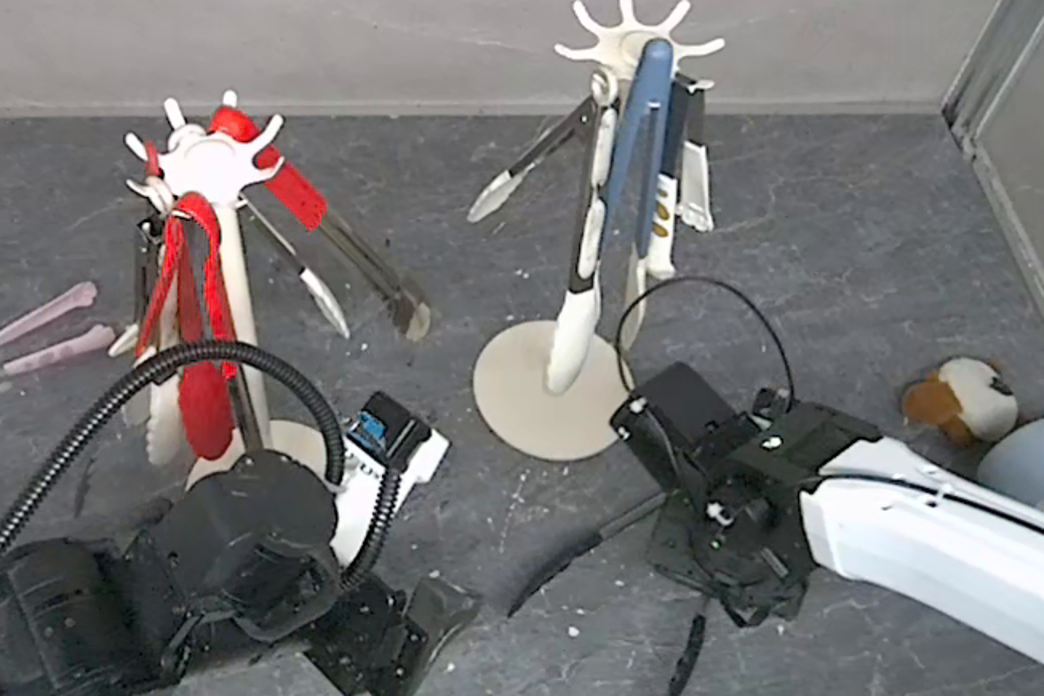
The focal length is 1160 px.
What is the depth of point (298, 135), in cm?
121.9
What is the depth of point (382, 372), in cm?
103.5
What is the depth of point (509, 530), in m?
0.940
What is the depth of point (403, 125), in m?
1.234
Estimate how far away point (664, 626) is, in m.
0.892
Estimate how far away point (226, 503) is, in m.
0.508
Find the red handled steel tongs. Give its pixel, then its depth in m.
(312, 212), 0.750 m
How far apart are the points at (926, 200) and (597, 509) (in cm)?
50.1
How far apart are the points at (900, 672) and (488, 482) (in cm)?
33.4
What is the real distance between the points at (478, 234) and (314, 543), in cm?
65.4
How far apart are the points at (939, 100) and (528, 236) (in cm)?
51.4
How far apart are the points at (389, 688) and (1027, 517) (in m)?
0.320
